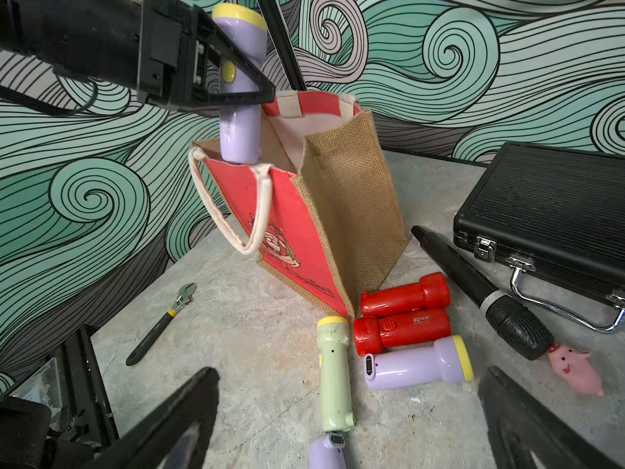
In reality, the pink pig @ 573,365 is 0.031 metres wide.
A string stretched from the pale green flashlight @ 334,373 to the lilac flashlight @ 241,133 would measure 0.281 metres.
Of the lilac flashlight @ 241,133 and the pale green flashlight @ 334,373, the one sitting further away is the pale green flashlight.
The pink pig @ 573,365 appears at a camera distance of 0.268 metres.
